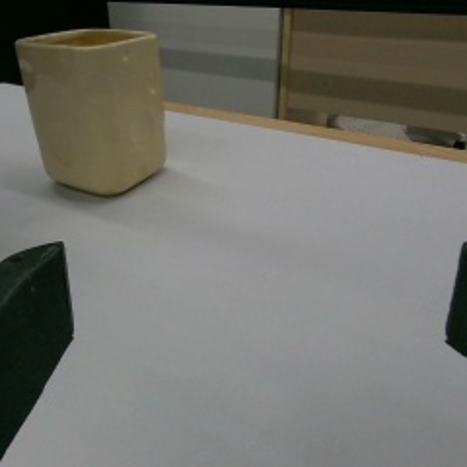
1. Check whether the cream square cup near (98, 106) measures more than 200mm from side to side. (Y/N)
N
